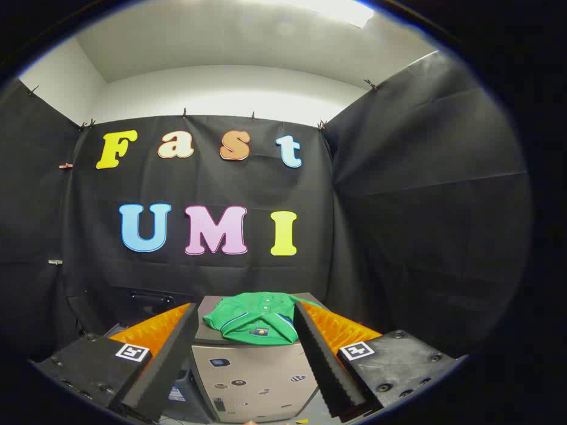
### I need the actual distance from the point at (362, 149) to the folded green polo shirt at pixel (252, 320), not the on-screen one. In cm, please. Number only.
101.5

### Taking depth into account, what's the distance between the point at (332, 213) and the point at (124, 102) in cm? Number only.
192.1

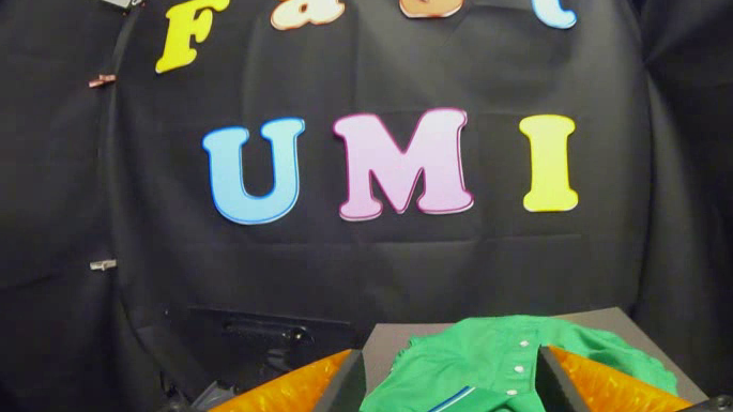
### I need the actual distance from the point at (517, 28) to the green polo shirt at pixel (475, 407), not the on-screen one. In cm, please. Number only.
104.0

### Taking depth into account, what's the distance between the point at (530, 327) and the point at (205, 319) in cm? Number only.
59.9

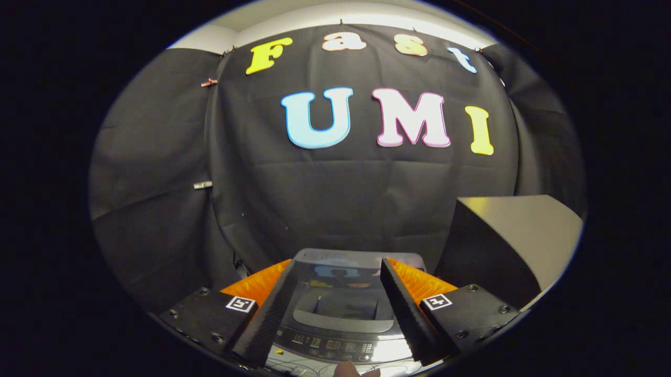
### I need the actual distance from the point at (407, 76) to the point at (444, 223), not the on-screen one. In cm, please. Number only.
85.9

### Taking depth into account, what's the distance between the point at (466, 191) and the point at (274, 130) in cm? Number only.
97.8

